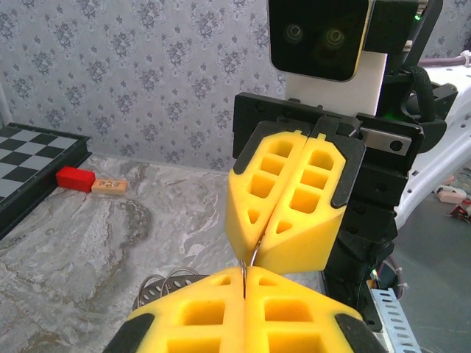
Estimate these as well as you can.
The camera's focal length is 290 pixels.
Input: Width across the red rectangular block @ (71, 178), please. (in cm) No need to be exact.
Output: 4cm
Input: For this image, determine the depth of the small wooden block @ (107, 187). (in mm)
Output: 547mm
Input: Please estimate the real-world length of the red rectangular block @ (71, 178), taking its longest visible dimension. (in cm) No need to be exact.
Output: 7cm
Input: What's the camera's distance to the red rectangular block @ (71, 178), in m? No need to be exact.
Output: 0.53m
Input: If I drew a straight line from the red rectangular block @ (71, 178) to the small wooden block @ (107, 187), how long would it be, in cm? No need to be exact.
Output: 6cm
